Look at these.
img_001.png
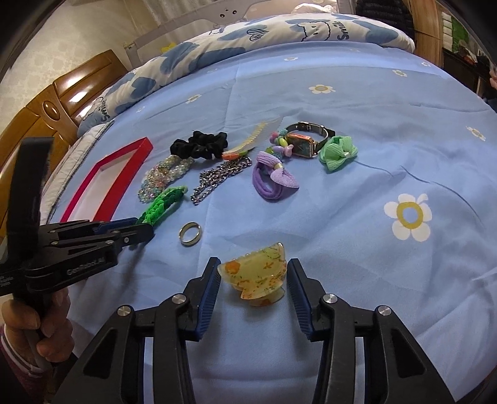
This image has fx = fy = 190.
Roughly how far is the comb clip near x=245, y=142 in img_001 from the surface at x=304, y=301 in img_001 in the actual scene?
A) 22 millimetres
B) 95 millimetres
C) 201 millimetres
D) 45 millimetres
C)

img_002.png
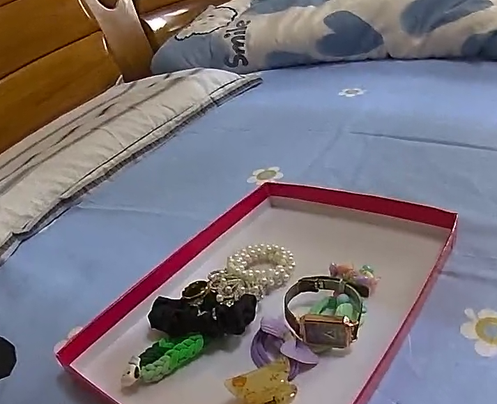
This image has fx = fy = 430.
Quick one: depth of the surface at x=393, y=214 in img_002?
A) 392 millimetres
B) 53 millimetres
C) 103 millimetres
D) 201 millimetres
A)

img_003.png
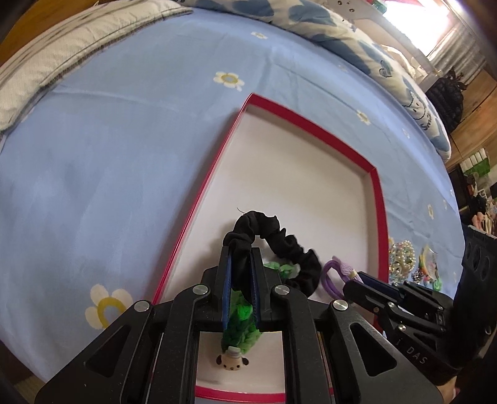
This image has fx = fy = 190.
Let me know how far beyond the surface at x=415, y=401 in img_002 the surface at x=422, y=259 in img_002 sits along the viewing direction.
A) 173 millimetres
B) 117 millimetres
B)

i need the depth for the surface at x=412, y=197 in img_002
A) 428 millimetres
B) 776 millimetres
A)

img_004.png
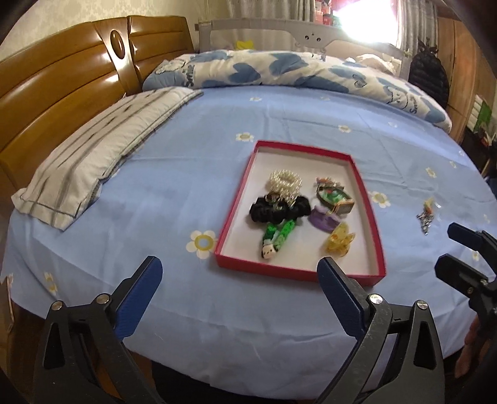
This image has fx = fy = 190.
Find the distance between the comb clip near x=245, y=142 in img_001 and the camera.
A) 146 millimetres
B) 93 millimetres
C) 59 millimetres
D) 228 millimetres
D)

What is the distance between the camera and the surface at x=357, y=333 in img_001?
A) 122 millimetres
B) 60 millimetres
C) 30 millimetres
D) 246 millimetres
B)

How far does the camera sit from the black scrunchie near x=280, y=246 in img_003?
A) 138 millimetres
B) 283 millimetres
A)

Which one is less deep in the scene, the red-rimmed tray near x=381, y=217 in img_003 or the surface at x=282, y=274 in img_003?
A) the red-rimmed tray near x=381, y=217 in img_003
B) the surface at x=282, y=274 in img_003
B)

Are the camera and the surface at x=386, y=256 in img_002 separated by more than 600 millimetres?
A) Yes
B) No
B)

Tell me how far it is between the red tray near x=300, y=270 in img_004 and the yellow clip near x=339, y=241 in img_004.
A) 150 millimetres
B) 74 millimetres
B)

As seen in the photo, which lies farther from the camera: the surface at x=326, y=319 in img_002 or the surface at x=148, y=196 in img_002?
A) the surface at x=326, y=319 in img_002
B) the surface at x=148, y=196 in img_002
B)

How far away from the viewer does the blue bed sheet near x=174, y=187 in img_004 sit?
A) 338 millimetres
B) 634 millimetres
A)

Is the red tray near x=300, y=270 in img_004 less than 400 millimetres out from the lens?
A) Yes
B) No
A)

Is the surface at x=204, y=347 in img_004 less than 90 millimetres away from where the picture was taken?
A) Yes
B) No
B)

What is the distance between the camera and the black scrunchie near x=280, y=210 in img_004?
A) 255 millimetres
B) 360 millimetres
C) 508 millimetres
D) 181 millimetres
A)

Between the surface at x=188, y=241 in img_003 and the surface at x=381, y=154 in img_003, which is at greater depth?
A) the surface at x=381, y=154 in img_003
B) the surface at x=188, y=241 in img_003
A)

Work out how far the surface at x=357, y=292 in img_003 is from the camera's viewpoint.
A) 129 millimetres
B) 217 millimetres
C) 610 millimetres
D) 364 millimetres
A)

